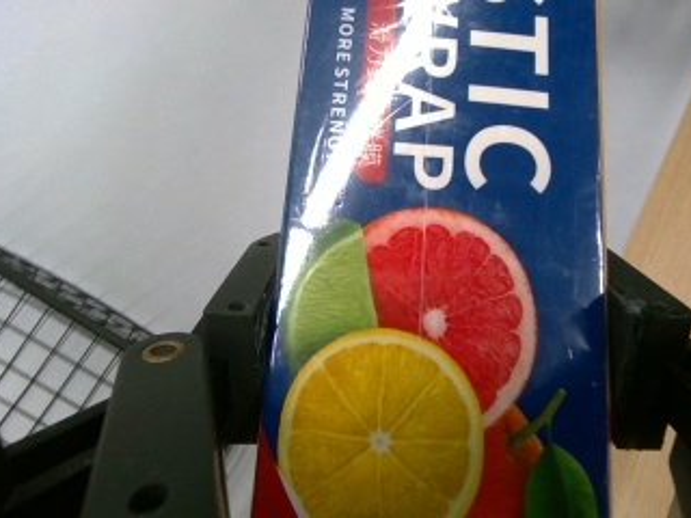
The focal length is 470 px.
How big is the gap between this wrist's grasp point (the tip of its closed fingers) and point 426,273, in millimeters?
34

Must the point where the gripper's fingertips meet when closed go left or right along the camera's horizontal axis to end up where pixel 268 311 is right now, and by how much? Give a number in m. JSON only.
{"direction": "left", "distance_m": 0.031}

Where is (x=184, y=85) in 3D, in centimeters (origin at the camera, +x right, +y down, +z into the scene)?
(-8.5, -9.3, 25.3)

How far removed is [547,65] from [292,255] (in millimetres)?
59

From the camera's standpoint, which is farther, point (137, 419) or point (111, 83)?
point (111, 83)

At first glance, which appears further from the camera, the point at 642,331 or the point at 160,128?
the point at 160,128

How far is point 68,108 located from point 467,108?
239 mm

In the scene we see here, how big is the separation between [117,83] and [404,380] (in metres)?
0.248

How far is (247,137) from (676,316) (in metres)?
0.216

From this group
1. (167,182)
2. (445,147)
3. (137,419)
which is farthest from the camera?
(167,182)

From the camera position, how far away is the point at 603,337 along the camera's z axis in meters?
0.076

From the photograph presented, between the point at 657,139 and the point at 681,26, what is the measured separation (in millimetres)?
82

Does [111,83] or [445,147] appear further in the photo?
[111,83]

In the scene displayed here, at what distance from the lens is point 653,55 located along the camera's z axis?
26.5 cm

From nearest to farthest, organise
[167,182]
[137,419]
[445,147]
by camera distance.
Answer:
[137,419]
[445,147]
[167,182]

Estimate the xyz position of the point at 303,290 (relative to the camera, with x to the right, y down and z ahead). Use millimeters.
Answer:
(-7, 5, 79)

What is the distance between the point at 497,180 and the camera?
3.19 inches

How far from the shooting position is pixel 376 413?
73 millimetres

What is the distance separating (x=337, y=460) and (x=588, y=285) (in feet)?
0.166

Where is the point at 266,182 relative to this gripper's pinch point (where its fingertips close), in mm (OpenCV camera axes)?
(-57, -45, 127)

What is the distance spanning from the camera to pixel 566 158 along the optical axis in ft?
0.269

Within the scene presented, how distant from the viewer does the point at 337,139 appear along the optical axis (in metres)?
0.085

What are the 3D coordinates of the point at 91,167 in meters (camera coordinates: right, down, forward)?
(-0.126, -0.046, 0.240)

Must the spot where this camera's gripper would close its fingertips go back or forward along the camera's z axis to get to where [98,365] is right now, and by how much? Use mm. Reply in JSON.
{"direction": "forward", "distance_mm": 102}

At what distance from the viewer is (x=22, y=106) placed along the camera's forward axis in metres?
0.249

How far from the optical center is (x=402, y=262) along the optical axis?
0.078 metres

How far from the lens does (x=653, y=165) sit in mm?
246
